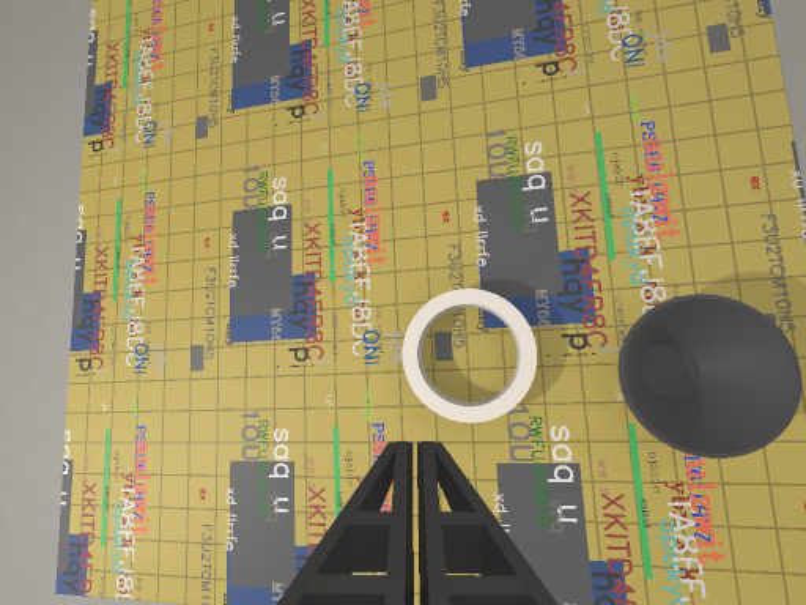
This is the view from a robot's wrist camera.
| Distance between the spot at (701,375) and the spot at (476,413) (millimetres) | 162 |
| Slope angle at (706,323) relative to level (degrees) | 58 |
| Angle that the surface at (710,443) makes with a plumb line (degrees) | 27 |
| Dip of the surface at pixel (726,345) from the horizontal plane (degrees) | 58 |
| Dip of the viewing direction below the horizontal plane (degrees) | 77 |
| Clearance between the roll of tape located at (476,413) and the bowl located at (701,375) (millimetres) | 52 |
